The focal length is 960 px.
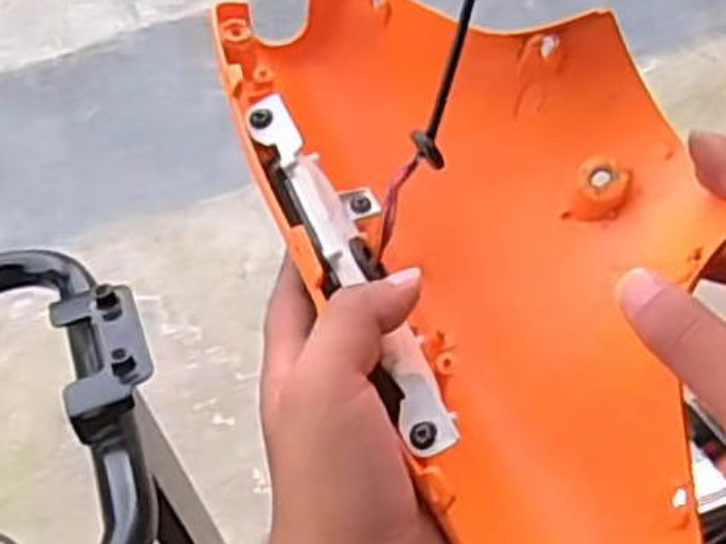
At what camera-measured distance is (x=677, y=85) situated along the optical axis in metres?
1.334

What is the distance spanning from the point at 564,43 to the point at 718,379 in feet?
0.567

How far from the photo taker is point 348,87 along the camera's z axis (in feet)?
1.507

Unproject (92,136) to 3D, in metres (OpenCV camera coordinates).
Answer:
(-0.396, -0.201, 1.444)

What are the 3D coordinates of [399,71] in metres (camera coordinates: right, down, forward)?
(0.017, -0.095, 0.447)

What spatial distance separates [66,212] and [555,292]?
1.034 m

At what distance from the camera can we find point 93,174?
4.534ft

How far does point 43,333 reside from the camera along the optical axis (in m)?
1.146

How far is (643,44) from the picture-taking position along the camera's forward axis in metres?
1.491

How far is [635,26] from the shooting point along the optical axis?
5.002ft

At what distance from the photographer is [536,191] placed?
424mm

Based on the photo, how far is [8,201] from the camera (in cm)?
135.2

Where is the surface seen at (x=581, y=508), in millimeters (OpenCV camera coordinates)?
(85, 91, 367)

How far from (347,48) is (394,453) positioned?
8.69 inches

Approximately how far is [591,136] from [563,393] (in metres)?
0.113

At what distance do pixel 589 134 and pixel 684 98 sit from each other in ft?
3.264

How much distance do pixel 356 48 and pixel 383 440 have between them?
0.217 meters

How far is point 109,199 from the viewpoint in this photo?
1342 millimetres
